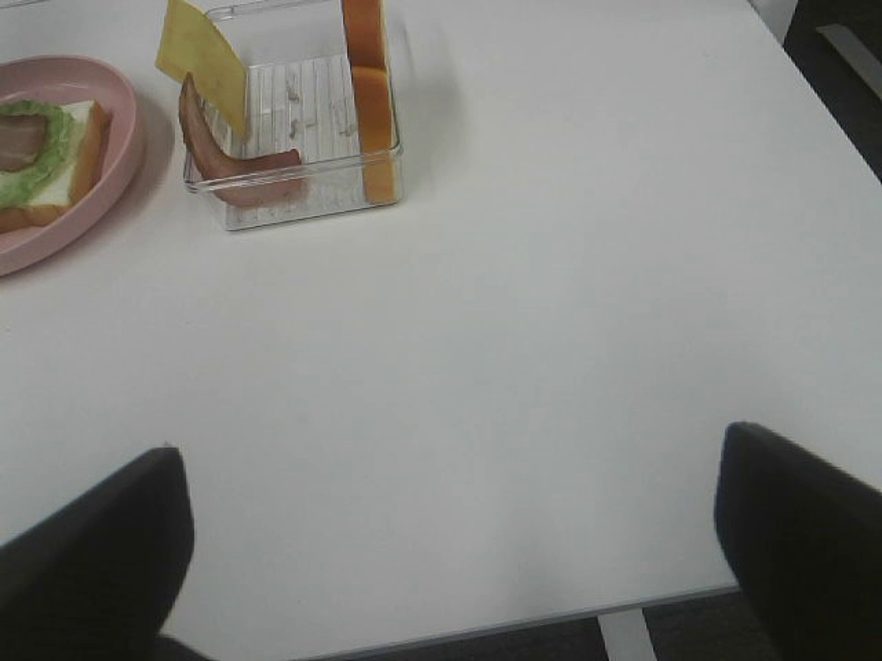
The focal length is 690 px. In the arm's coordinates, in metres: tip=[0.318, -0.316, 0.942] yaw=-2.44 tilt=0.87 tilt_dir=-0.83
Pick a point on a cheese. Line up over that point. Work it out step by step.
Cheese: at (195, 47)
Where the gripper would land: (451, 608)
Gap right in the picture ≈ -0.167 m
Gap up in the picture ≈ 0.346 m
Picture right, in the arm's axes = (cos(yaw), sin(yaw)) = (cos(-2.44), sin(-2.44)) = (-0.764, -0.645)
Picture up, in the arm's axes = (-sin(yaw), cos(yaw)) = (0.645, -0.764)
Move = gap right × picture right + gap up × picture up = -0.167 × (-0.764, -0.645) + 0.346 × (0.645, -0.764) = (0.351, -0.157) m
Goal = tip + move = (0.318, -0.316) + (0.351, -0.157) = (0.669, -0.473) m
Length of the move = √(0.351² + (-0.157)²) = 0.385 m
Lined up before the move (within 0.02 m)? 0.385 ≥ 0.02, so no
